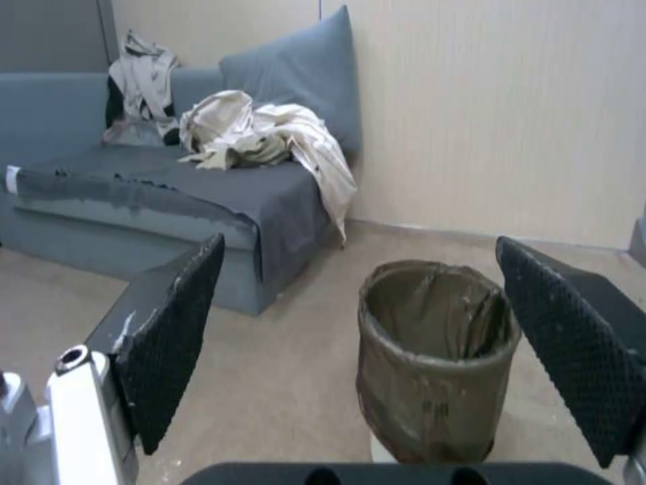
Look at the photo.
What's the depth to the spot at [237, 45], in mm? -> Approx. 1615 millimeters.
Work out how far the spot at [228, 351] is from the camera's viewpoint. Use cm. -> Approx. 89.3 centimeters.
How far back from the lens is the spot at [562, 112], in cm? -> Approx. 125.6 centimeters.
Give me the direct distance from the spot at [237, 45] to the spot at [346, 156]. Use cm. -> Approx. 67.8 centimeters.
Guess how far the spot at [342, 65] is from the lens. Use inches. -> Approx. 53.7 inches.
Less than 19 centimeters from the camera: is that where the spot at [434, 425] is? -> Nope.
